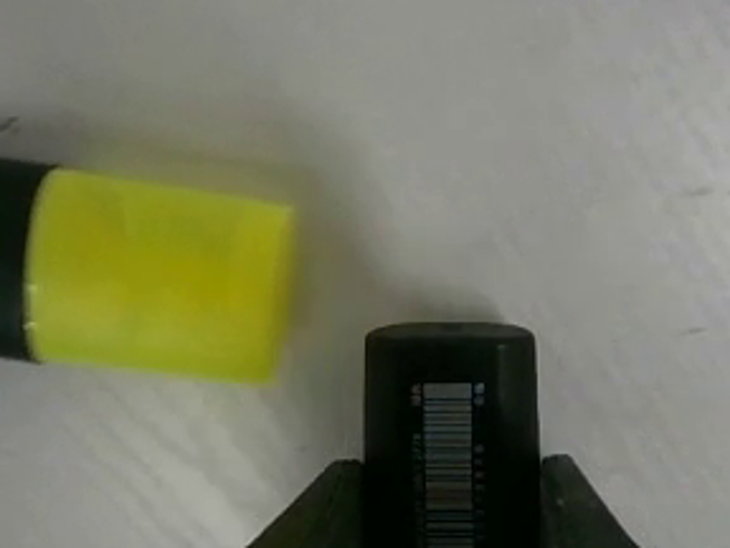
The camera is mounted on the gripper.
**Question:** Please give distance of the spot at 640,123 from the spot at 290,389. Give it in cm.
**Answer:** about 6.4 cm

**Question:** What's the z-distance of the spot at 505,26 from the camera in cm?
**Answer:** about 13.9 cm

**Question:** I need the actual distance from the spot at 6,473 to the spot at 485,130, not the on-screen one. Give it in cm.
**Answer:** about 8.8 cm

**Question:** Camera-to-spot at 84,229 range in cm?
**Answer:** about 13.5 cm

**Question:** Depth estimate for the spot at 290,389, please. Give it in cm.
**Answer:** about 15.1 cm

